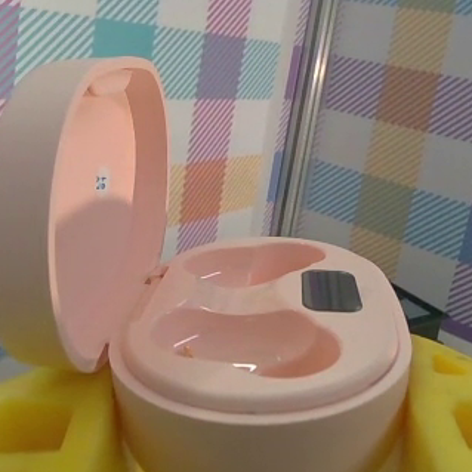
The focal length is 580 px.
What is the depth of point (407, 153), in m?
0.90
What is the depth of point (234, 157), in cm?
87.9
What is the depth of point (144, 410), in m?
0.06
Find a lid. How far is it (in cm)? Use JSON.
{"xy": [74, 197], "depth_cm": 8.3}
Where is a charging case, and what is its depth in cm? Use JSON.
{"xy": [258, 352], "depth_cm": 7.4}
